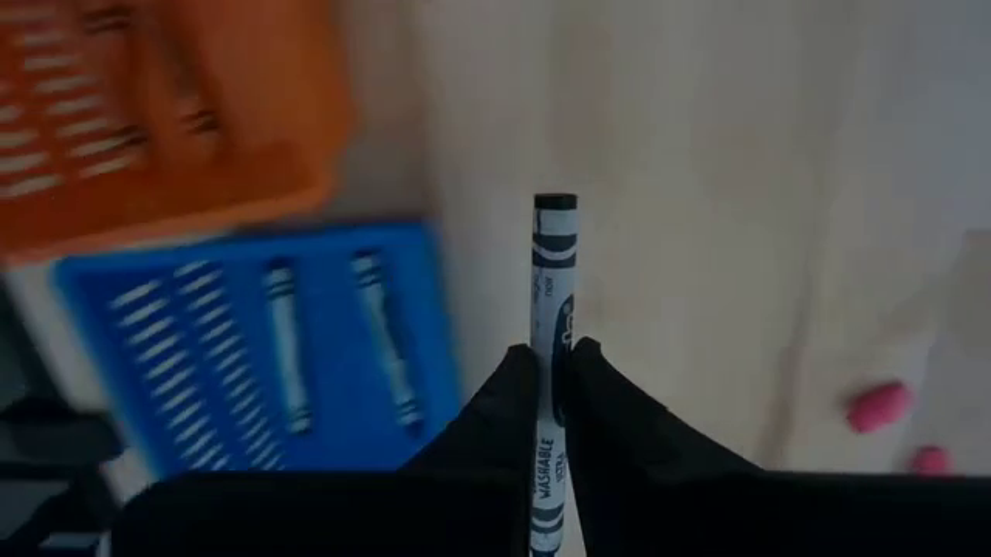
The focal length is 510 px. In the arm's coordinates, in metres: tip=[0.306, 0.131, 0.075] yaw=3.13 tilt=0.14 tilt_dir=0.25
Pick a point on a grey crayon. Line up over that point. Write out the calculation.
Grey crayon: pixel (552, 294)
Spot straight below the gripper: (557, 245)
Offset right in the picture ≈ 0.001 m
Offset up in the picture ≈ 0.020 m (as if seen from straight overhead; perspective puts the point's pixel below the landing spot)
Picture right, in the arm's axes = (cos(yaw), sin(yaw)) = (cos(3.13), sin(3.13)) = (-1.000, 0.012)
Picture up, in the arm's axes = (-sin(yaw), cos(yaw)) = (-0.012, -1.000)
Move = offset right × picture right + offset up × picture up = 0.001 × (-1.000, 0.012) + 0.020 × (-0.012, -1.000) = (-0.001, -0.020) m
New position = tip + move = (0.306, 0.131) + (-0.001, -0.020) = (0.305, 0.111) m
Distance to move = √((-0.001)² + (-0.020)²) = 0.02002 m
Lined up before moving (within 0.02 m)? 0.02002 ≥ 0.02, so no
